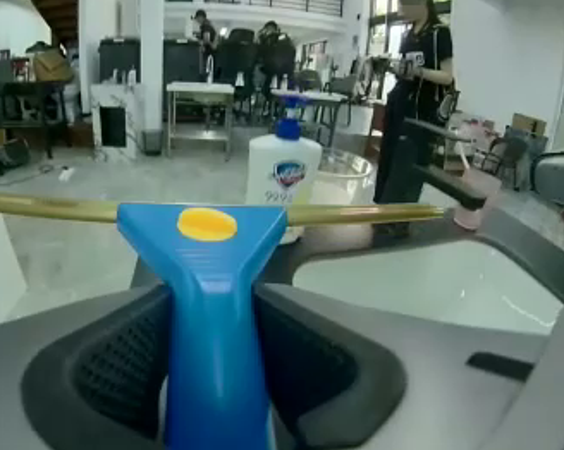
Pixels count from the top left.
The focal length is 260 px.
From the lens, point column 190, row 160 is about 2.80 m away.
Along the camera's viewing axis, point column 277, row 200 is 0.36 m out.
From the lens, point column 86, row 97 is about 2.51 m away.
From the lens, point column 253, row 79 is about 3.10 m away.
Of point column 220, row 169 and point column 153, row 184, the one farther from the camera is point column 220, row 169.
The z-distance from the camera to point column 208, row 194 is 2.23 m.
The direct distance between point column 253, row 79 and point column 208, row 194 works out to 1.89 m.
